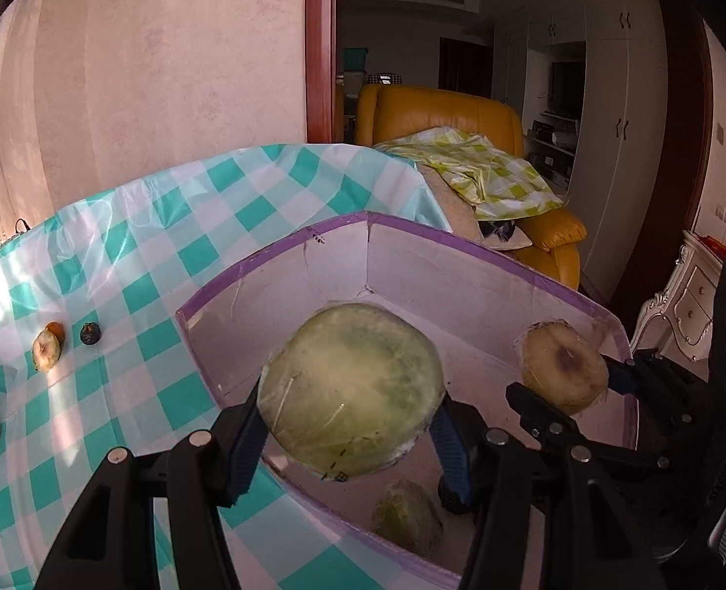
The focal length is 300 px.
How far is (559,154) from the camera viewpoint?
1.911 meters

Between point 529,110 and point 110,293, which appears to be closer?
point 110,293

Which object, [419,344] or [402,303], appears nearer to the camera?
[419,344]

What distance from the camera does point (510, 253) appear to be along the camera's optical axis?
962mm

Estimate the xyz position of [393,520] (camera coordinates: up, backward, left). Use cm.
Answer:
(-13.6, -14.5, -2.0)

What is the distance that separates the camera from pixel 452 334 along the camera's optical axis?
34.7cm

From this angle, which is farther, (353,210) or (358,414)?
(353,210)

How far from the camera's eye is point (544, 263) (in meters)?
0.897

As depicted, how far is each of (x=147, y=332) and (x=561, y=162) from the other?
106.78 inches

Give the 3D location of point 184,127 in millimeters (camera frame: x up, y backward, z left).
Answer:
(475, -640, 491)

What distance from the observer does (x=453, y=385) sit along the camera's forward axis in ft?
0.955

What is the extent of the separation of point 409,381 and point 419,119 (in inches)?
52.75

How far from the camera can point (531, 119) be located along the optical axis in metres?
2.325

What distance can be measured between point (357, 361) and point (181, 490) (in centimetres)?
6.4

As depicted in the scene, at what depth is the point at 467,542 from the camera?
6.44 inches

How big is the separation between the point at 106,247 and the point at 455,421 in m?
0.538

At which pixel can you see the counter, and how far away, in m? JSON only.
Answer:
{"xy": [155, 237], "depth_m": 0.412}

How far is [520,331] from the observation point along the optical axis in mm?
286
